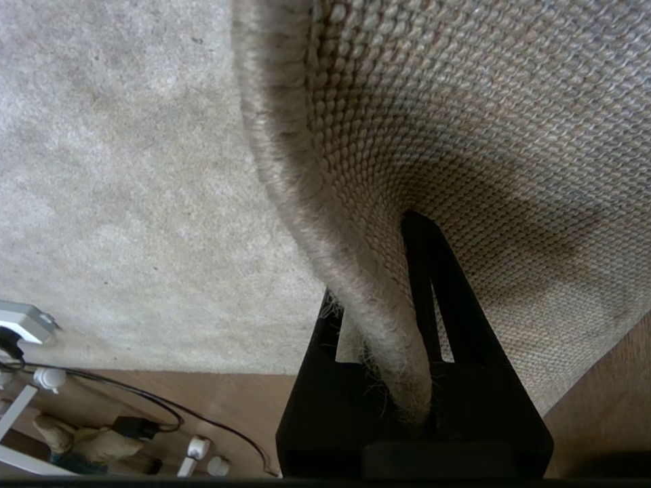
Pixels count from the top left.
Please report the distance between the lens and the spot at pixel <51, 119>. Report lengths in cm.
The spot at pixel <51, 119> sits about 32.7 centimeters away.
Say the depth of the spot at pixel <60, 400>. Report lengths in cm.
Looks like 117.1 centimeters.
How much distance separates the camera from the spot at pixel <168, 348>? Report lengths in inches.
I'd say 24.6 inches.
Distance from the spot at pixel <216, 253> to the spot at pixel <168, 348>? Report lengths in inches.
Straight line: 11.4 inches.
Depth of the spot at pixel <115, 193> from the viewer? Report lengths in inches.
Estimated at 14.7 inches.
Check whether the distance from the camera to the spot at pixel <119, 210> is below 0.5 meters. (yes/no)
yes
